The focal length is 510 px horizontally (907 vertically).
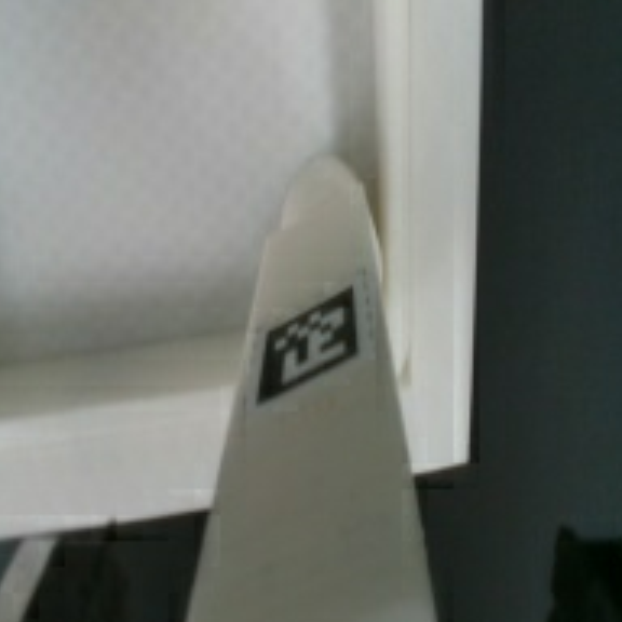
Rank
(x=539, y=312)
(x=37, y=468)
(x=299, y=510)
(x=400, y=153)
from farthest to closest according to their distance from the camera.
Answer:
(x=539, y=312) > (x=37, y=468) > (x=400, y=153) > (x=299, y=510)

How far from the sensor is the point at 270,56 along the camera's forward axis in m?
0.18

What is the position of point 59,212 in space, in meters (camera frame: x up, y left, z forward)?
(0.020, 0.092, 0.187)

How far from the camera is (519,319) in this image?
203 millimetres

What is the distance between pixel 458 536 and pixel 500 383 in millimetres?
44

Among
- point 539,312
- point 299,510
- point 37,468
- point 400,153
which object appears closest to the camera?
point 299,510

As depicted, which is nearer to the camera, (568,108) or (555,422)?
(568,108)

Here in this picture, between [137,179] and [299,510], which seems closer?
[299,510]

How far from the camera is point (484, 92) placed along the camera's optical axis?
0.596 ft

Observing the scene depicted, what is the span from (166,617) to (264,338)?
0.505 ft

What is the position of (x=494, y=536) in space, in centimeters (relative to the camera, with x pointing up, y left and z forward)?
(-5.5, -8.0, 22.6)

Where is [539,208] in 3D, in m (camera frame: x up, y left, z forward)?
(0.021, -0.085, 0.192)

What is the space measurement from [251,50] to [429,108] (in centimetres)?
6.2

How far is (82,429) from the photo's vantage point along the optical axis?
18.1 cm

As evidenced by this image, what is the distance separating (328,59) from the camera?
0.579 ft

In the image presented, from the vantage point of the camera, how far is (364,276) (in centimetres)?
12.1

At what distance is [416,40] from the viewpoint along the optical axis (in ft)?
0.49

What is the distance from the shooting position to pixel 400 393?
0.578 feet

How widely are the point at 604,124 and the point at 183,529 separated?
0.621 feet

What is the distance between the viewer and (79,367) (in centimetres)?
19.7

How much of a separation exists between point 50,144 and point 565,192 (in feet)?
0.61

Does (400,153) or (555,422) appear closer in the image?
(400,153)

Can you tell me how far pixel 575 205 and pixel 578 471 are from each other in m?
0.07
